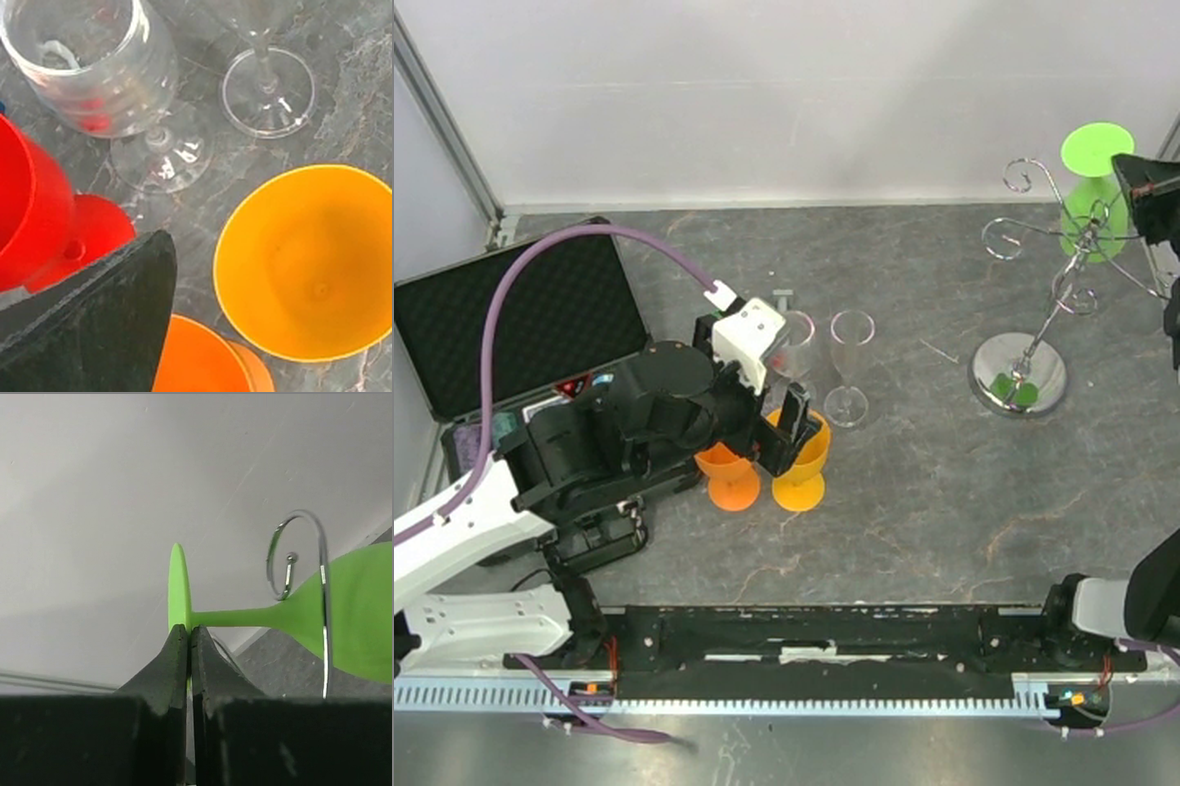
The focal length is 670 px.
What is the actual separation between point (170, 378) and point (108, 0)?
170mm

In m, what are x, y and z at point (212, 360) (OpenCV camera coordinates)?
(0.008, 0.066, 0.281)

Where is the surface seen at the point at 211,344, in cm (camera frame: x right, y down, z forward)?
(0.7, 5.9, 27.9)

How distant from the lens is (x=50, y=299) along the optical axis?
0.384 feet

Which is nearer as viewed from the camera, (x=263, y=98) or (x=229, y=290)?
(x=229, y=290)

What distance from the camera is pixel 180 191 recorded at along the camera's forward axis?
0.465 m

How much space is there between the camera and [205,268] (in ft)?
1.475

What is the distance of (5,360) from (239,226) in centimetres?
20.0

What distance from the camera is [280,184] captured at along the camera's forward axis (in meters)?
0.291

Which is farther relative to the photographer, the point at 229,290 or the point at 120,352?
the point at 229,290

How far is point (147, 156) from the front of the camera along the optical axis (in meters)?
0.474

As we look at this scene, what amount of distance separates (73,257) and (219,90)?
144 millimetres

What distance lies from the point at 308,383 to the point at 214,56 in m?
0.232

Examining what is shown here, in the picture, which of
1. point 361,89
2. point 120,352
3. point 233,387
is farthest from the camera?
point 361,89

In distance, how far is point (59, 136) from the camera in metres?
0.489

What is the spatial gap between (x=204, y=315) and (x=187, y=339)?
0.159 meters

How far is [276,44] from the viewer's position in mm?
478

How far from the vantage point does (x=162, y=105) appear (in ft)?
1.165

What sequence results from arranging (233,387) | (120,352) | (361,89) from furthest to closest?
1. (361,89)
2. (233,387)
3. (120,352)

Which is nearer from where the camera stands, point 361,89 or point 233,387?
point 233,387

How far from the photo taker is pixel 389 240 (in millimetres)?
287

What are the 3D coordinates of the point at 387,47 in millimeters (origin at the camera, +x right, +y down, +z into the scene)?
(136, -107, 463)

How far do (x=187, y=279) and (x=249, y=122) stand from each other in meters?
0.113
